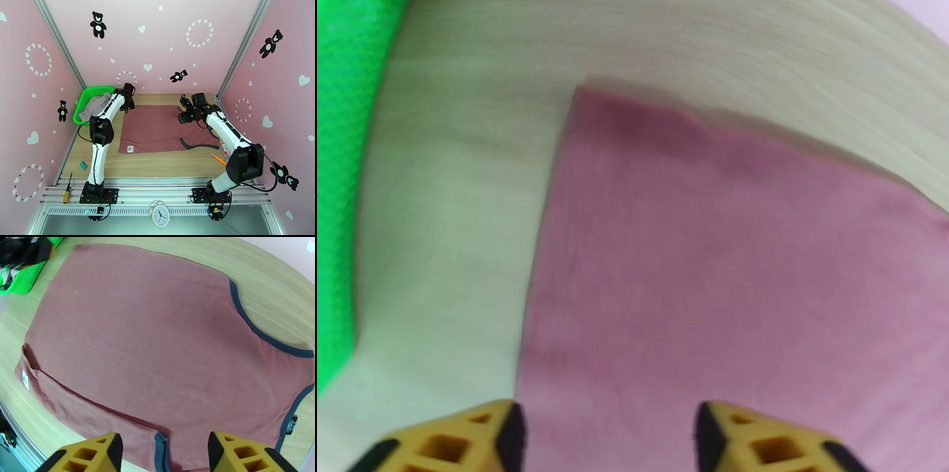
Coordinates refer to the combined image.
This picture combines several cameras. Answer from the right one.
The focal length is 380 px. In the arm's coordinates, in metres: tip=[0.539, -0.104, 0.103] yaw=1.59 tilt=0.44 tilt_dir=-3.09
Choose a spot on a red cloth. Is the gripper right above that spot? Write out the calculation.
Red cloth: pixel (742, 294)
Where the gripper would land: (613, 328)
Offset right in the picture: about 0.063 m
Offset up in the picture: about 0.016 m
Picture right, in the arm's axes = (cos(yaw), sin(yaw)) = (cos(1.59), sin(1.59)) = (-0.019, 1.000)
Picture up, in the arm's axes = (-sin(yaw), cos(yaw)) = (-1.000, -0.019)
Move = offset right * picture right + offset up * picture up = 0.063 * (-0.019, 1.000) + 0.016 * (-1.000, -0.019) = (-0.017, 0.063) m
New position = tip + move = (0.539, -0.104) + (-0.017, 0.063) = (0.522, -0.041) m
Distance to move = sqrt((-0.017)^2 + 0.063^2) = 0.065 m
Lined up (within 0.02 m)? 0.065 >= 0.02, so no
